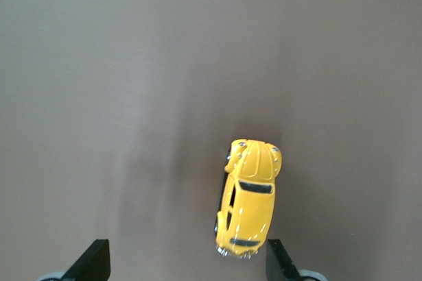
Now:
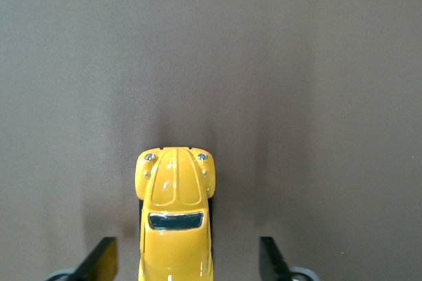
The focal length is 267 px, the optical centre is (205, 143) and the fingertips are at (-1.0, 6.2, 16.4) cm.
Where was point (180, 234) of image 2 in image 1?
[257, 196]
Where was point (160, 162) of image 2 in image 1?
[249, 148]
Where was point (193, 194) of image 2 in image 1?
[267, 173]
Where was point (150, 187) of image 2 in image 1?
[241, 163]
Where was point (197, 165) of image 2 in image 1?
[272, 155]
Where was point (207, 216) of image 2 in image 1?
[274, 188]
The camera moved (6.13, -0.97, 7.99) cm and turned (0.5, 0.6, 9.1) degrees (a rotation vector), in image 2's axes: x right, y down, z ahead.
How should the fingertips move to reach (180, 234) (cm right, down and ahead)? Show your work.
In image 1: (257, 196)
Lens distortion: small
With the camera's turn undone = (257, 196) rotated by (-0.5, -0.6, -9.1) degrees = (262, 190)
Shift in x = 262 − 180 = 82 px
Pixels from centre = 262 − 205 = 57 px
Depth = (focal length × move right − pixels from centre × move ahead) ÷ shift = (267 × 6.13 − 57 × 7.99) ÷ 82 = (1636.71 − 455.43) ÷ 82 = 1181.28 ÷ 82 = 14.4 cm
Right of the camera = (x − centre x) × depth ÷ focal length = (180 − 205) × 14.4 ÷ 267 = -1.3 cm
Down from the camera = (y − centre y) × depth ÷ focal length = (234 − 143) × 14.4 ÷ 267 = 4.9 cm
From the fingertips = (right, down, depth) − fingertips = (-1.3, 4.9, 14.4) − (-1.0, 6.2, 16.4) = (-0.3, -1.3, -2.0) cm
Between the fingers? maybe
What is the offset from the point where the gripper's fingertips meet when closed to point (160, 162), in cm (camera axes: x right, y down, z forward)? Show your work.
In image 1: (249, 148)
Lens distortion: small
With the camera's turn undone = (249, 148) rotated by (-0.5, -0.6, -9.1) degrees = (247, 144)
Shift in x = 247 − 160 = 87 px
Pixels from centre = 247 − 205 = 42 px
Depth = (focal length × move right − pixels from centre × move ahead) ÷ shift = (267 × 6.13 − 42 × 7.99) ÷ 87 = (1636.71 − 335.58) ÷ 87 = 1301.13 ÷ 87 = 15.0 cm
Right of the camera = (x − centre x) × depth ÷ focal length = (160 − 205) × 15.0 ÷ 267 = -2.5 cm
Down from the camera = (y − centre y) × depth ÷ focal length = (162 − 143) × 15.0 ÷ 267 = 1.1 cm
From the fingertips = (right, down, depth) − fingertips = (-2.5, 1.1, 15.0) − (-1.0, 6.2, 16.4) = (-1.5, -5.1, -1.4) cm
Between the fingers? no
